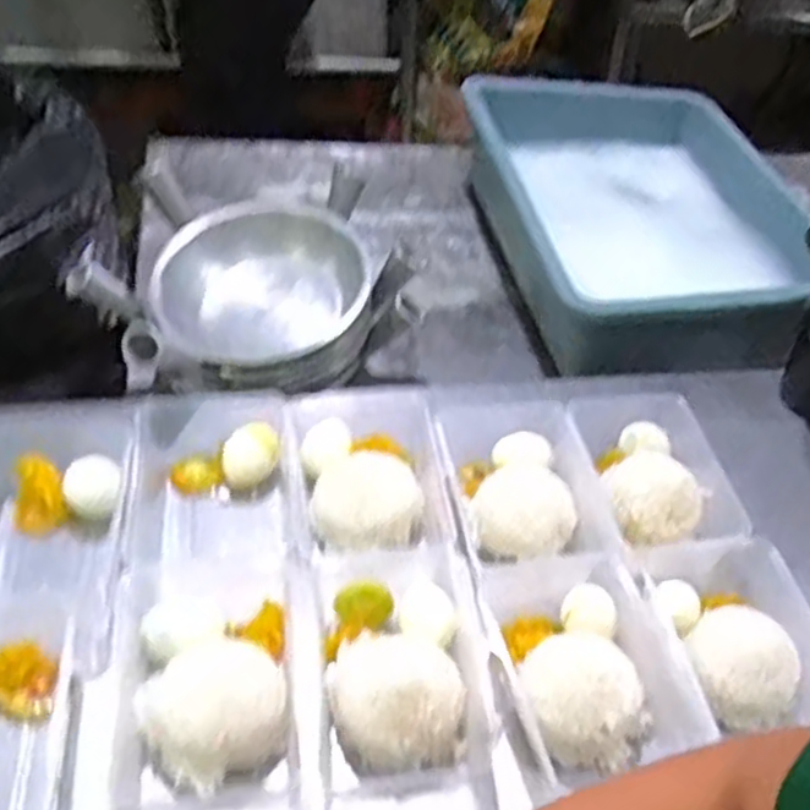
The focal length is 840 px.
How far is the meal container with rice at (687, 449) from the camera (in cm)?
72.8
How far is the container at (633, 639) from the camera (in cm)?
60.1
